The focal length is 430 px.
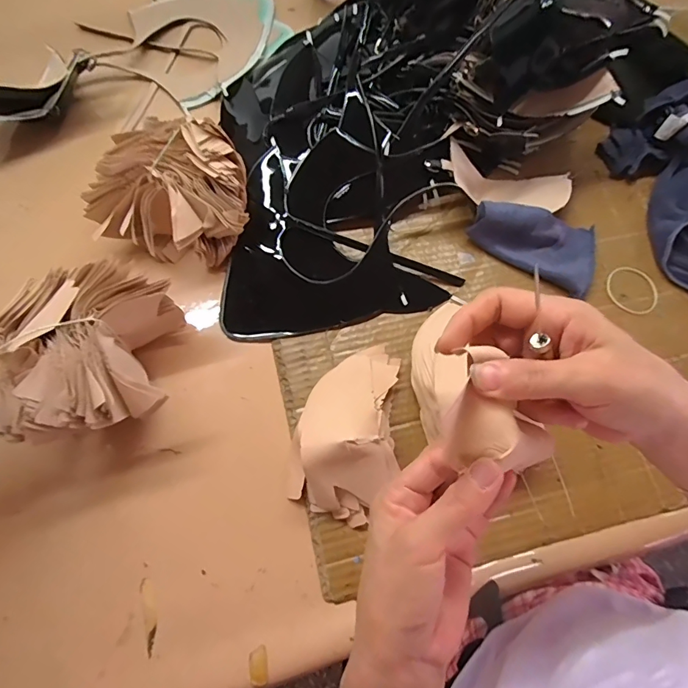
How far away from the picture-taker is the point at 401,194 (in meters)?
0.474

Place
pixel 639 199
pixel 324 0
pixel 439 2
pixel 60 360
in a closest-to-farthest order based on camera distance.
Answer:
1. pixel 60 360
2. pixel 439 2
3. pixel 639 199
4. pixel 324 0

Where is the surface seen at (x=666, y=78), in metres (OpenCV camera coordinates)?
(0.399, -0.328, 0.533)

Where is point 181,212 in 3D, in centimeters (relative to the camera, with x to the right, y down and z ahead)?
(-15.8, -12.8, 41.8)

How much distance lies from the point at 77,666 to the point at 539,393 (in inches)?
16.20

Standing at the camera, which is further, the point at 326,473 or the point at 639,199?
the point at 639,199

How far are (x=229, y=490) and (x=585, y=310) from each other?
33.0 cm

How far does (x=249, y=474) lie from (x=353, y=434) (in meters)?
0.115

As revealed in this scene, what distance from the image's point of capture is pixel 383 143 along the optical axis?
0.459 metres

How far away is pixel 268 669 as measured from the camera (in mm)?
347

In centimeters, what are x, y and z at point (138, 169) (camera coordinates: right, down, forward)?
(-20.1, -17.0, 42.0)

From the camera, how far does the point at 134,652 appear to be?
1.161 ft

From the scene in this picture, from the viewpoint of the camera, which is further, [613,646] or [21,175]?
[21,175]

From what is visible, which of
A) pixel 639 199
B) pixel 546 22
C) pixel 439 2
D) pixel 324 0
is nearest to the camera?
pixel 546 22

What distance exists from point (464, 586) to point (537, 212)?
382 mm

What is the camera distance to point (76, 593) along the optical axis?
0.367 m

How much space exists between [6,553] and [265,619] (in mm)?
234

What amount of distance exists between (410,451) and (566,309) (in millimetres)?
229

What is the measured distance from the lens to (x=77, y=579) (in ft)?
1.216

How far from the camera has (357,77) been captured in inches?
18.19

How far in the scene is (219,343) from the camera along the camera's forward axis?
0.446 meters

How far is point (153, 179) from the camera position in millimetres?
421
